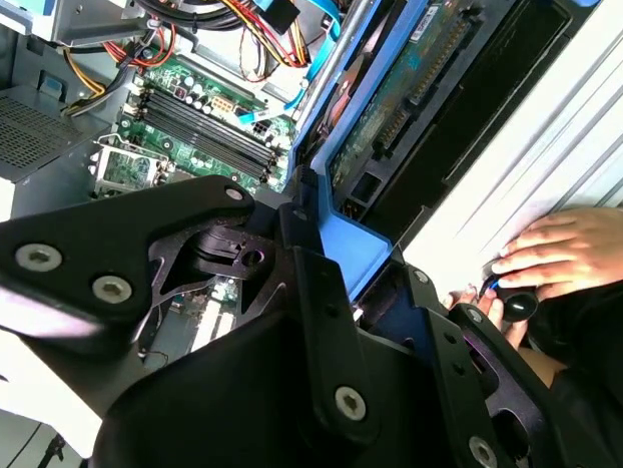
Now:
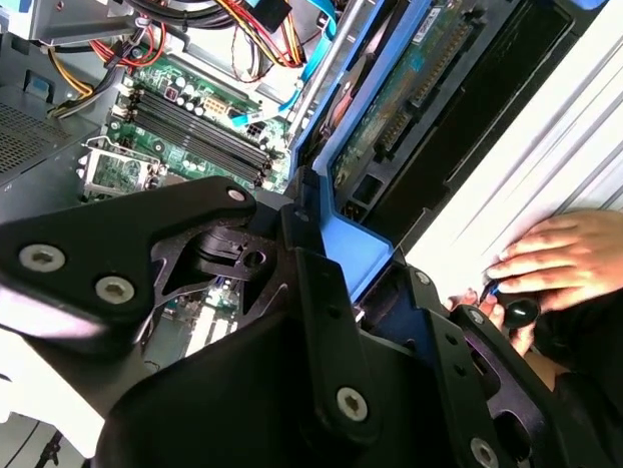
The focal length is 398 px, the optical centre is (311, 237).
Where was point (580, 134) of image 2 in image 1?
[577, 132]
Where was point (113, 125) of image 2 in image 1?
[124, 123]
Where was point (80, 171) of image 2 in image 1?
[92, 168]
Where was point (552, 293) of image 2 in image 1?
[551, 287]
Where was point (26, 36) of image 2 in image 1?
[48, 37]
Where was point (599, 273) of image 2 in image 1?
[598, 267]
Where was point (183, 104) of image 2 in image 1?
[192, 103]
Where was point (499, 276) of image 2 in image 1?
[500, 271]
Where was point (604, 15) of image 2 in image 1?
[598, 14]
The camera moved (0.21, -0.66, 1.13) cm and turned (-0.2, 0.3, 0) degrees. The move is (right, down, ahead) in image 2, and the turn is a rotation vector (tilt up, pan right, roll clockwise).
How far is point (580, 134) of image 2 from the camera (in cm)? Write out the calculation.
Match in image 1: (577, 132)
Lens distortion: small
With the camera's turn undone = (577, 132) rotated by (0.2, -0.3, 0) degrees = (574, 131)
Shift in x = 574 - 580 = -6 px, too small to triangulate
Depth ≈ 39.3 cm
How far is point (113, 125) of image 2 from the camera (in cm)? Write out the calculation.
Match in image 1: (124, 123)
Lens distortion: small
With the camera's turn undone = (124, 123) rotated by (0.2, -0.3, 0) degrees = (121, 121)
Shift in x = 121 - 113 = 8 px, too small to triangulate
Depth ≈ 37.5 cm
